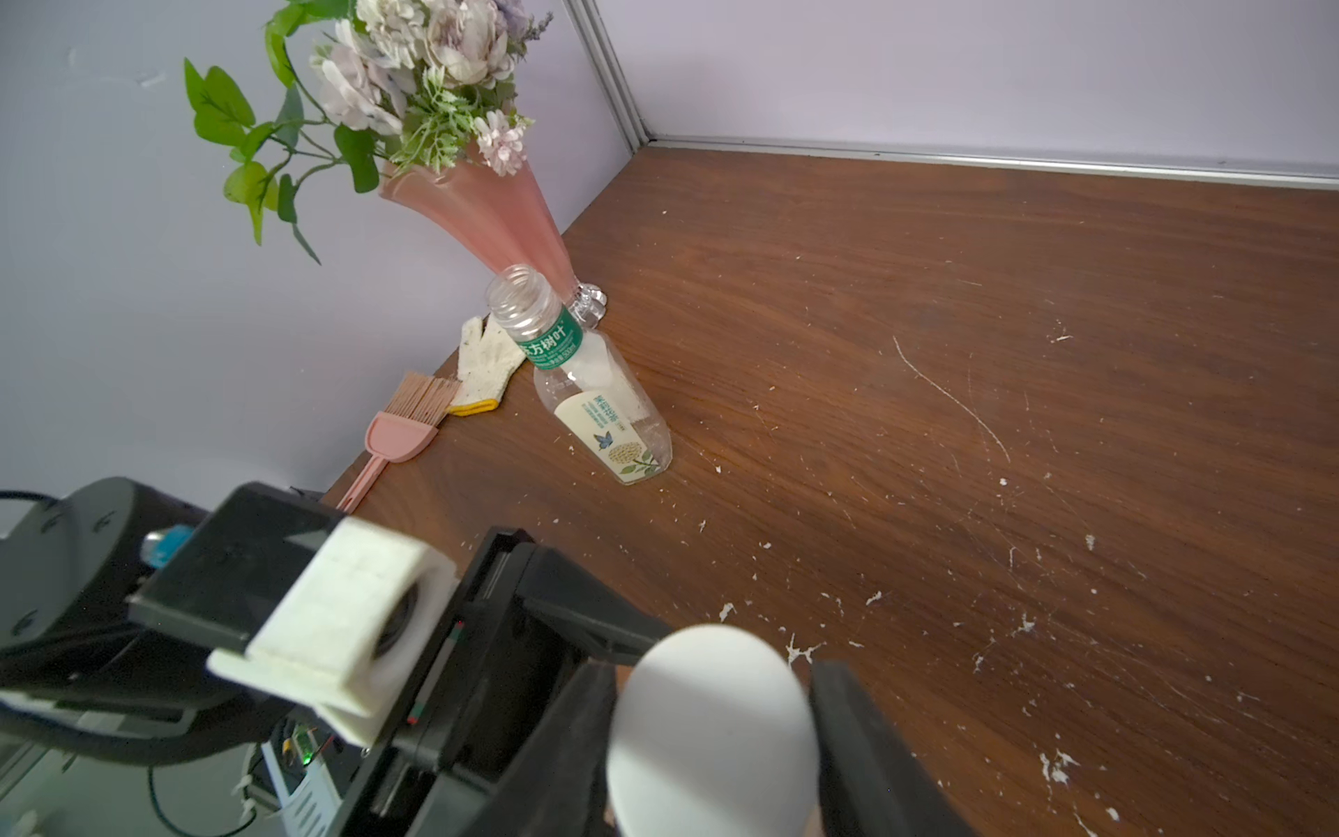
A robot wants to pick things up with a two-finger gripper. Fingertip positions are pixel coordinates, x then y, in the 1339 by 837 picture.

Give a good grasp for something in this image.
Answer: [[502, 357], [577, 299]]

